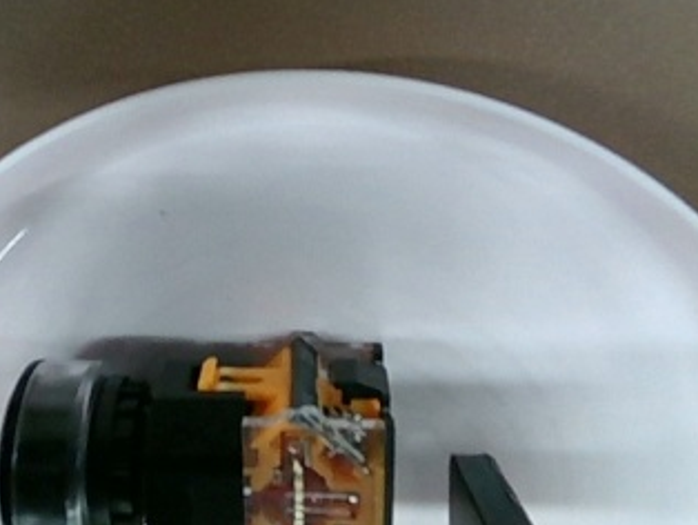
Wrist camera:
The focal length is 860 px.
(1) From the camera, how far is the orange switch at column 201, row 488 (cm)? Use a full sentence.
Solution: The z-distance from the camera to the orange switch at column 201, row 488 is 14.6 cm.
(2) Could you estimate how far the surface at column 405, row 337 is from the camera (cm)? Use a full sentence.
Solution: Along the camera's viewing axis, the surface at column 405, row 337 is 16.5 cm out.
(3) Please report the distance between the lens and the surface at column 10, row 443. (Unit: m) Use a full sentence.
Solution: The surface at column 10, row 443 lies at roughly 0.144 m from the camera.
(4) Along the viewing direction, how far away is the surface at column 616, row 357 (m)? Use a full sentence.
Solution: From the viewpoint of this photo, the surface at column 616, row 357 is 0.165 m away.
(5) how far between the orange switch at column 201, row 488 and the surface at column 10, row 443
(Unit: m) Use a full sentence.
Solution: As the crow flies, the orange switch at column 201, row 488 to the surface at column 10, row 443 is 0.033 m.
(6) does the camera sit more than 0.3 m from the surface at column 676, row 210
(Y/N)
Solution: N
